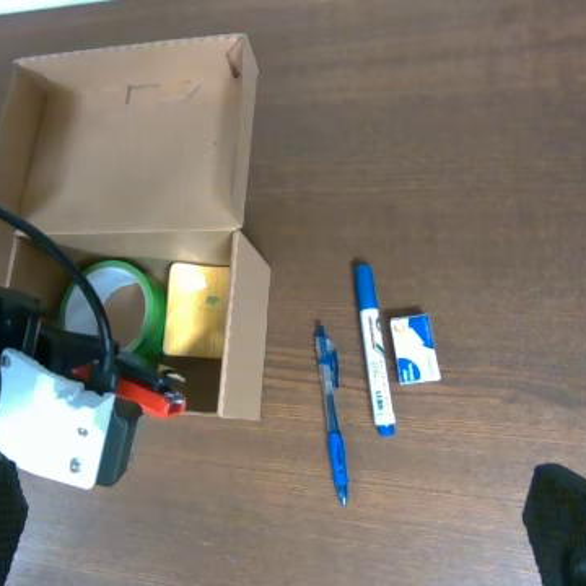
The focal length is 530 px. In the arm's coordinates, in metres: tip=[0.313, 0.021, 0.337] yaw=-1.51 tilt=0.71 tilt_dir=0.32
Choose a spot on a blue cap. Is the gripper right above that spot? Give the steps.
Blue cap: pixel (363, 271)
Going straight down, the gripper lands at: (369, 441)
Gap right in the picture ≈ 0.000 m
Gap up in the picture ≈ 0.139 m
Picture right, in the arm's axes = (cos(yaw), sin(yaw)) = (cos(-1.51), sin(-1.51)) = (0.061, -0.998)
Picture up, in the arm's axes = (-sin(yaw), cos(yaw)) = (0.998, 0.061)
Move = gap right × picture right + gap up × picture up = 0.000 × (0.061, -0.998) + 0.139 × (0.998, 0.061) = (0.139, 0.008) m
New position = tip + move = (0.313, 0.021) + (0.139, 0.008) = (0.452, 0.029) m
Distance to move = √(0.139² + 0.008²) = 0.139 m
Lined up (within 0.02 m)? 0.139 ≥ 0.02, so no
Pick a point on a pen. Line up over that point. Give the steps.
Pen: pixel (326, 349)
Going straight down, the gripper lands at: (369, 441)
Gap right in the picture ≈ -0.032 m
Gap up in the picture ≈ 0.075 m
Picture right, in the arm's axes = (cos(yaw), sin(yaw)) = (cos(-1.51), sin(-1.51)) = (0.061, -0.998)
Picture up, in the arm's axes = (-sin(yaw), cos(yaw)) = (0.998, 0.061)
Move = gap right × picture right + gap up × picture up = -0.032 × (0.061, -0.998) + 0.075 × (0.998, 0.061) = (0.073, 0.037) m
New position = tip + move = (0.313, 0.021) + (0.073, 0.037) = (0.386, 0.058) m
Distance to move = √(0.073² + 0.037²) = 0.082 m
Lined up to begin with (within 0.02 m)? 0.082 ≥ 0.02, so no
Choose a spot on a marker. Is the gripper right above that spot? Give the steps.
Marker: pixel (384, 417)
Going straight down, the gripper lands at: (369, 441)
Gap right in the picture ≈ 0.014 m
Gap up in the picture ≈ 0.019 m
Picture right, in the arm's axes = (cos(yaw), sin(yaw)) = (cos(-1.51), sin(-1.51)) = (0.061, -0.998)
Picture up, in the arm's axes = (-sin(yaw), cos(yaw)) = (0.998, 0.061)
Move = gap right × picture right + gap up × picture up = 0.014 × (0.061, -0.998) + 0.019 × (0.998, 0.061) = (0.020, -0.013) m
New position = tip + move = (0.313, 0.021) + (0.020, -0.013) = (0.333, 0.008) m
Distance to move = √(0.020² + (-0.013)²) = 0.024 m
Lined up (within 0.02 m)? 0.024 ≥ 0.02, so no
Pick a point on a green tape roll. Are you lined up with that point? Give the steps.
Green tape roll: pixel (113, 275)
Going straight down, the gripper lands at: (369, 441)
Gap right in the picture ≈ -0.220 m
Gap up in the picture ≈ 0.140 m
Picture right, in the arm's axes = (cos(yaw), sin(yaw)) = (cos(-1.51), sin(-1.51)) = (0.061, -0.998)
Picture up, in the arm's axes = (-sin(yaw), cos(yaw)) = (0.998, 0.061)
Move = gap right × picture right + gap up × picture up = -0.220 × (0.061, -0.998) + 0.140 × (0.998, 0.061) = (0.126, 0.228) m
New position = tip + move = (0.313, 0.021) + (0.126, 0.228) = (0.439, 0.249) m
Distance to move = √(0.126² + 0.228²) = 0.260 m
Lined up (within 0.02 m)? 0.260 ≥ 0.02, so no
